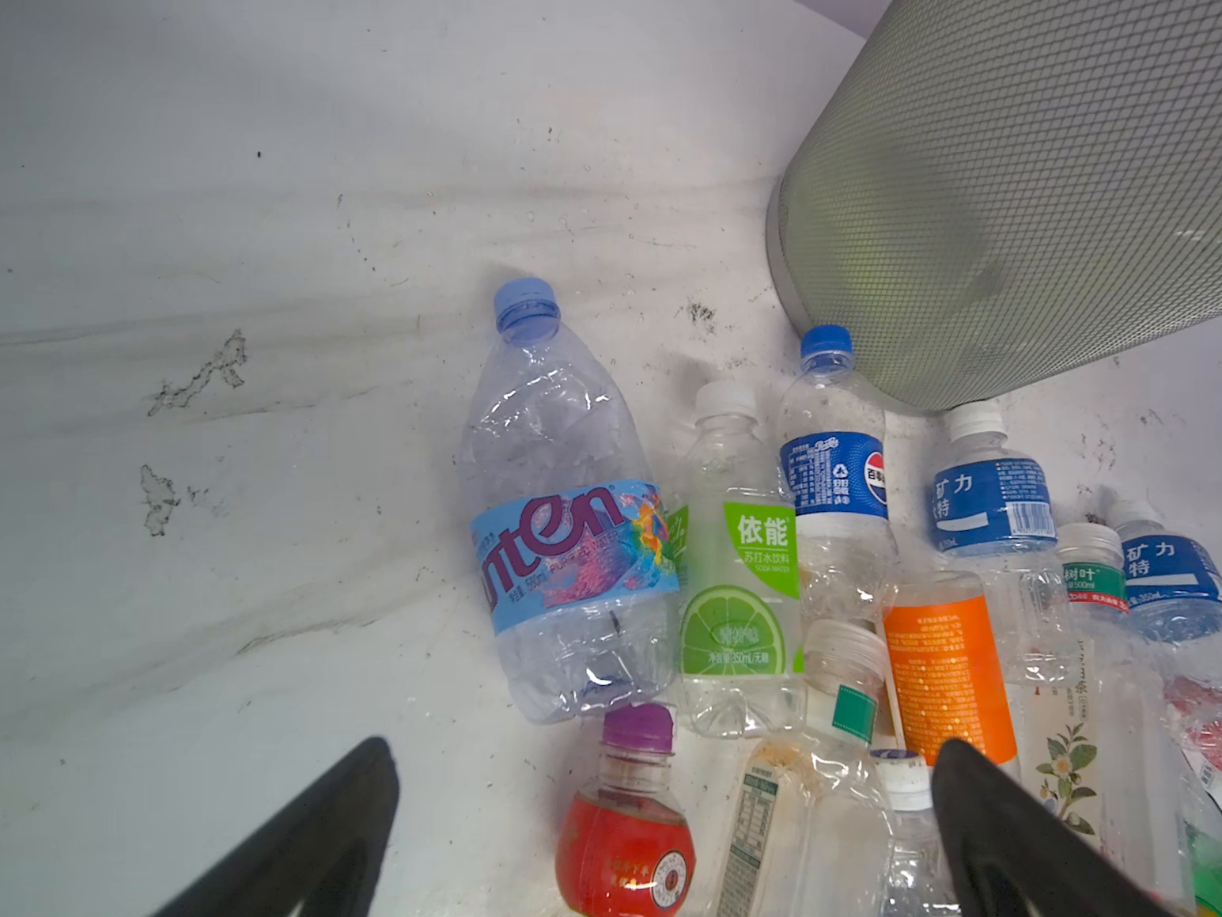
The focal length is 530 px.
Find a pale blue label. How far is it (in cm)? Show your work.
Location: (992, 502)
Opposite edges: (988, 461), (994, 541)
Span in the image = √((994 - 988)² + (541 - 461)²) = 80 px
Physical span ≈ 4.5 cm
Depth = focal length · physical span / span in the image = 530 · 4.5 / 80 = 29.8 cm
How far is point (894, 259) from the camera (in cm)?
28.8
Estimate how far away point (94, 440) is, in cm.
21.7
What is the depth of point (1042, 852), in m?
0.07
